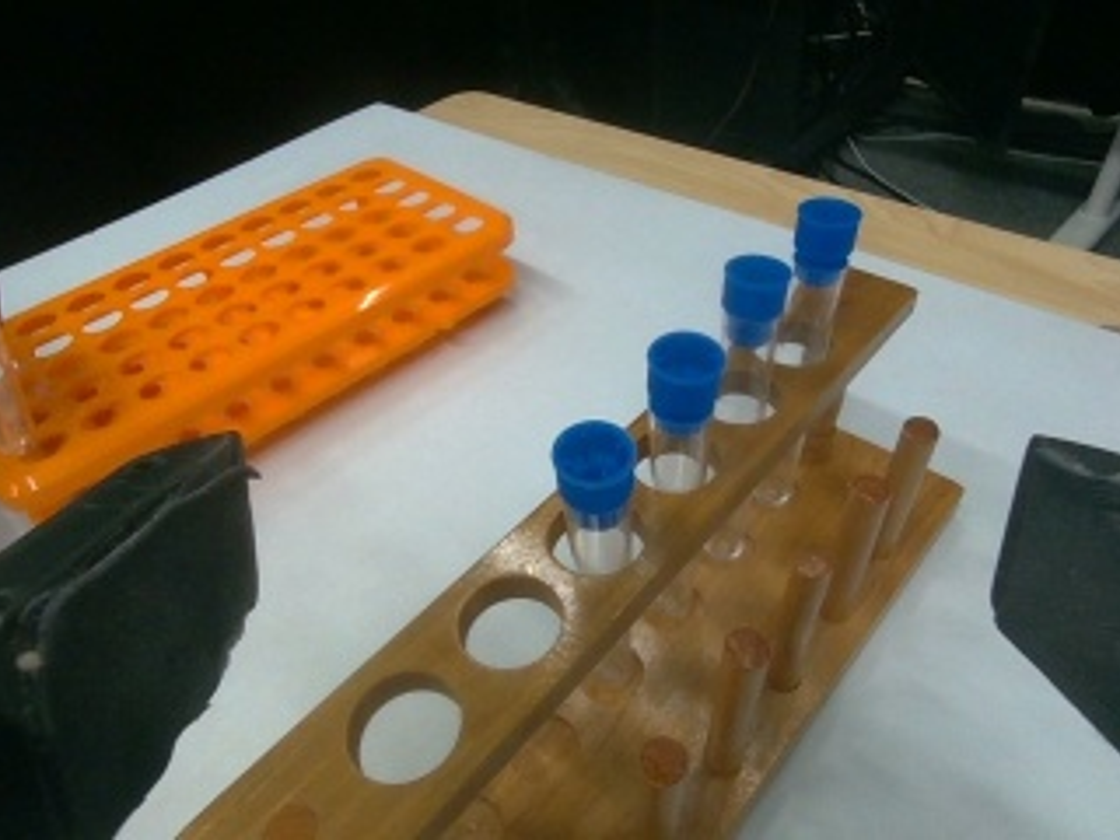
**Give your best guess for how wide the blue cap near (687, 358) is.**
For the blue cap near (687, 358), the width is 1.4 centimeters.

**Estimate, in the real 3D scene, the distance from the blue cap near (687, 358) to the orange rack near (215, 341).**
Straight-line distance, the blue cap near (687, 358) to the orange rack near (215, 341): 23.1 centimeters.

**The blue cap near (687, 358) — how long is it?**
Along its longest axis, the blue cap near (687, 358) measures 2.1 centimeters.

